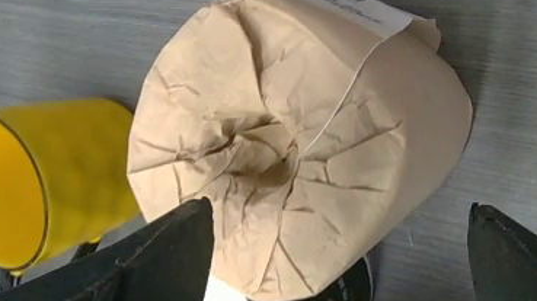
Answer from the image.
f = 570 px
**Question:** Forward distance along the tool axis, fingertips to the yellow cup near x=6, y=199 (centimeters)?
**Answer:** 11.2 centimetres

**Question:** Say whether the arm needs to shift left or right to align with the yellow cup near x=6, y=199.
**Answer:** Left

